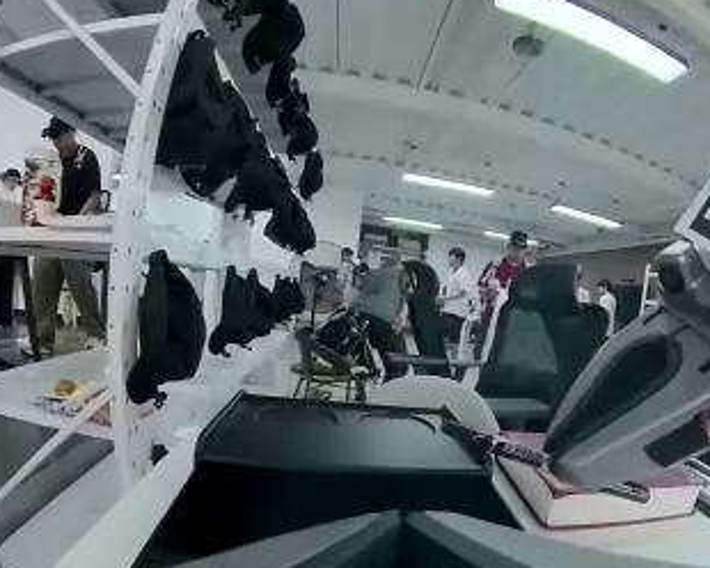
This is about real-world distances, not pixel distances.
- Measure the straight-line distance from the point at (x=335, y=72) to the point at (x=436, y=447).
- Roughly 3.45 m
- How far away does the point at (x=429, y=168) sit from the point where this was shot?
- Roughly 4.70 m
- What's farther from the viewpoint: the point at (x=553, y=207) or the point at (x=436, y=447)?
- The point at (x=553, y=207)
